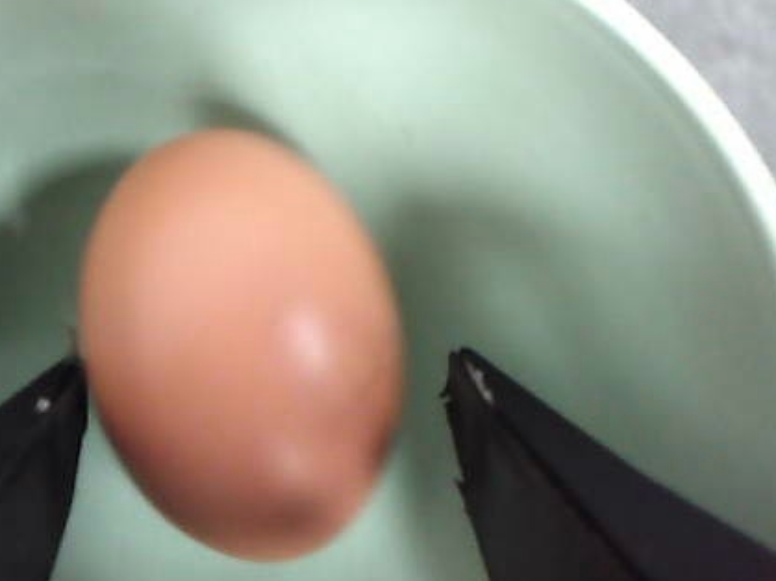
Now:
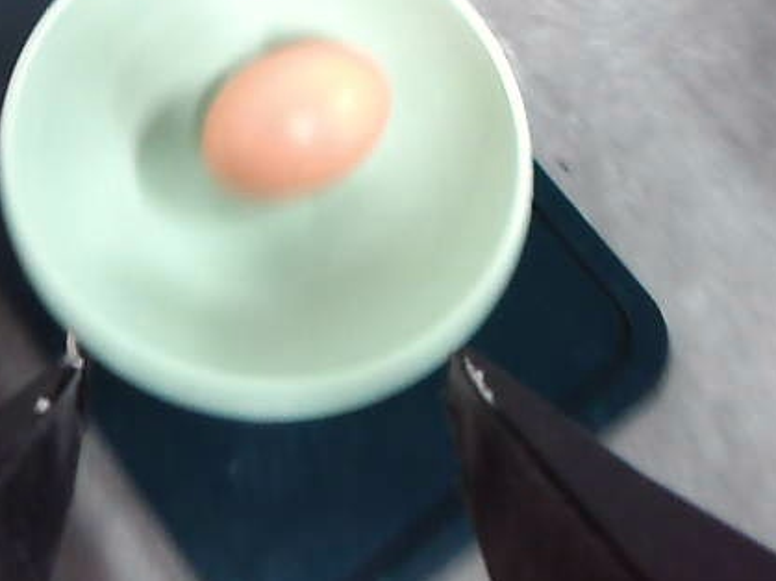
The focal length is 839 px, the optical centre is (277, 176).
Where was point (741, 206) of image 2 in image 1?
out of view
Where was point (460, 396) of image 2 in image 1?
on the gripper
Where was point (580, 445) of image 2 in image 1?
on the gripper
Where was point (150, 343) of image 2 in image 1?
out of view
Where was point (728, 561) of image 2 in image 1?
on the gripper
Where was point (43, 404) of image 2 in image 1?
on the gripper
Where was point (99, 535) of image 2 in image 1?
out of view
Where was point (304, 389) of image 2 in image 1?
out of view
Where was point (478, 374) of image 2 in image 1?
on the gripper
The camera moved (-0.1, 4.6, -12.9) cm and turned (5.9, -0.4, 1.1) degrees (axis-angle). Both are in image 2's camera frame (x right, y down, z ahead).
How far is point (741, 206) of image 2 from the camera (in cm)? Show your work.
In image 1: out of view, so can't triangulate
Estimated depth ≈ 29.3 cm
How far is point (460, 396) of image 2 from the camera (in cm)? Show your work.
In image 1: it moves with the camera, so can't triangulate
Estimated depth ≈ 11.8 cm
